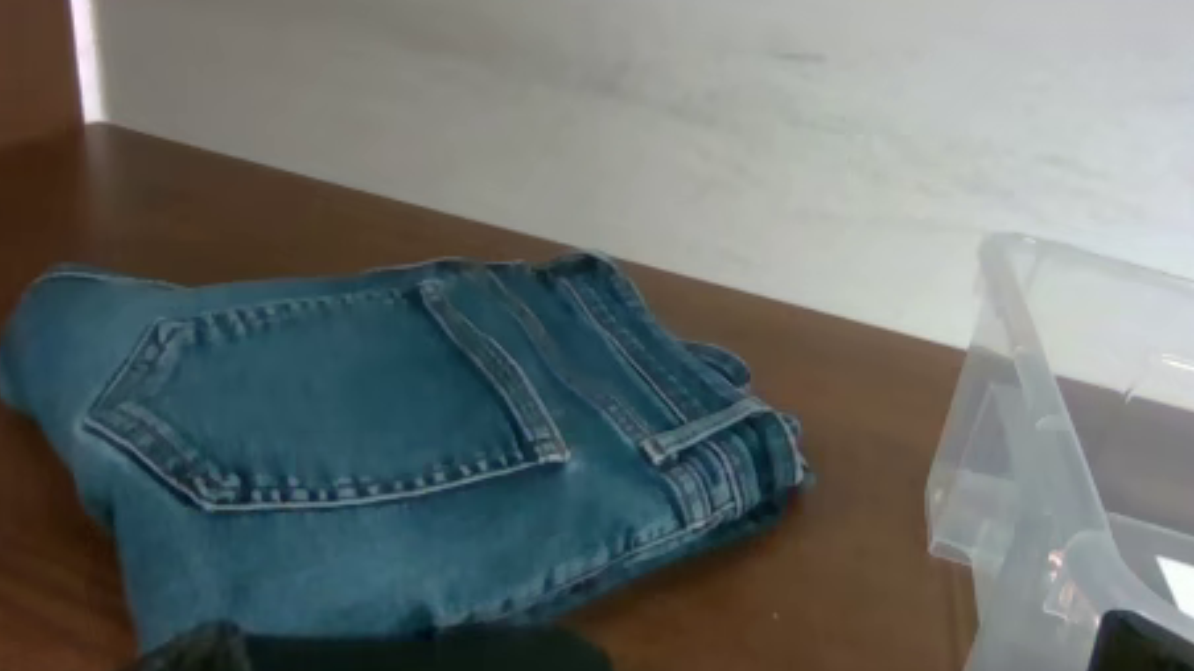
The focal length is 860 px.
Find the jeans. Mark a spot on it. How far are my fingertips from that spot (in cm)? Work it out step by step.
Where the fingertips would meet: at (671, 663), depth ≈ 9.5 cm
Jeans: at (402, 450), depth ≈ 31.2 cm
Ahead = object depth - fingertip depth = 31.2 - 9.5 = 21.7 cm
Right of the fingertips ≈ -10.0 cm
Down from the fingertips ≈ -0.1 cm
Distance = √(ahead² + right² + down²) = √(21.7² + (-10.0)² + (-0.1)²) = 23.9 cm
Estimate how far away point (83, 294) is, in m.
0.357
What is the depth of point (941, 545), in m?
0.413
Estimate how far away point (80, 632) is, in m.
0.285
